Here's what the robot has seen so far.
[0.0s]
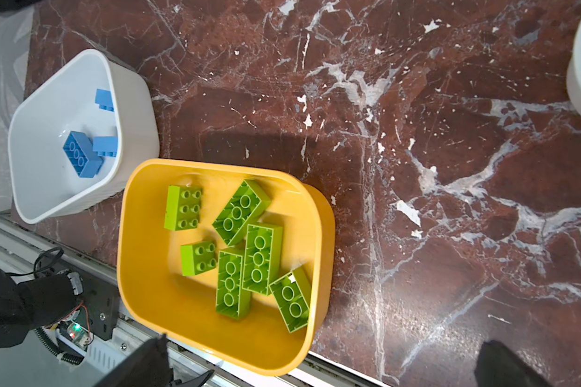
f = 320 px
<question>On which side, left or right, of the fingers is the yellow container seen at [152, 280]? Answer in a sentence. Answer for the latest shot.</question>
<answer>Relative to my fingers, the yellow container seen at [152, 280] is on my left.</answer>
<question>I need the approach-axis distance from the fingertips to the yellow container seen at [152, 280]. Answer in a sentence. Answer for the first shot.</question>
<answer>Along the tool axis, the yellow container seen at [152, 280] sits beyond the tool tip by 22.2 cm.</answer>
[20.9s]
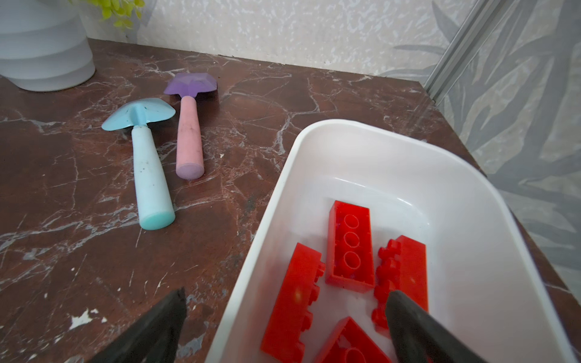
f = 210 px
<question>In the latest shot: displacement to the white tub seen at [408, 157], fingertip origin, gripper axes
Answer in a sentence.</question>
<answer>The three-part move needed to put the fingertips on the white tub seen at [408, 157] is 12.1 cm right, 2.1 cm up and 11.9 cm forward.</answer>
